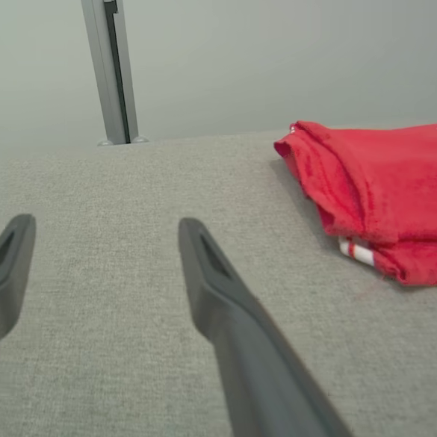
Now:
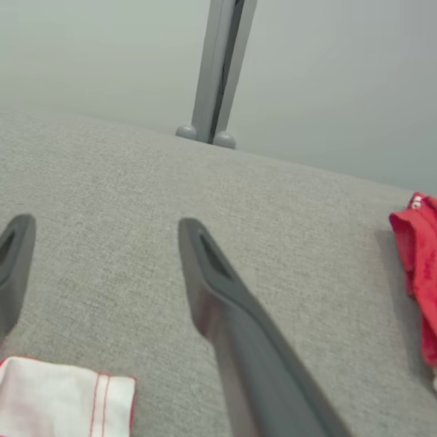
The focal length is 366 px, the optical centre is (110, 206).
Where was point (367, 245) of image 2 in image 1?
[266, 174]
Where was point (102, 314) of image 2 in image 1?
[64, 294]
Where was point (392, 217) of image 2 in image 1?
[275, 145]
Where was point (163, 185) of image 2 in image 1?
[90, 183]
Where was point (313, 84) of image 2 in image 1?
[195, 74]
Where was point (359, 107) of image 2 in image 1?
[238, 80]
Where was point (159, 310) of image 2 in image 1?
[112, 274]
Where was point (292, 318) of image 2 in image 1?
[221, 243]
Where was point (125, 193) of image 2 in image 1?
[58, 198]
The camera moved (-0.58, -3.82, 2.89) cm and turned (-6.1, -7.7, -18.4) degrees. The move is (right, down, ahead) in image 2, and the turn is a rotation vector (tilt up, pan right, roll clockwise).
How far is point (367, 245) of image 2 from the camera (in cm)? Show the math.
Match in image 1: (266, 174)
Lens distortion: small
Corrected for the turn = (266, 174) rotated by (6.1, 7.7, 18.4) degrees = (338, 195)
Shift in y = 195 - 245 = -50 px
Pixels from centre = 195 - 206 = -11 px
Depth = (focal length * move down - pixels from centre * move ahead) / shift = (366 * (-3.82) - (-11) * 2.89) / (-50) = (-1398.12 - (-31.79)) / (-50) = -1366.33 / (-50) = 27.3 cm
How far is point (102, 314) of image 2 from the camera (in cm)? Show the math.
Match in image 1: (64, 294)
Lens distortion: small
Corrected for the turn = (64, 294) rotated by (6.1, 7.7, 18.4) degrees = (95, 243)
Shift in y = 243 - 314 = -71 px
Pixels from centre = 243 - 206 = 37 px
Depth = (focal length * move down - pixels from centre * move ahead) / shift = (366 * (-3.82) - 37 * 2.89) / (-71) = (-1398.12 - 106.93) / (-71) = -1505.05 / (-71) = 21.2 cm
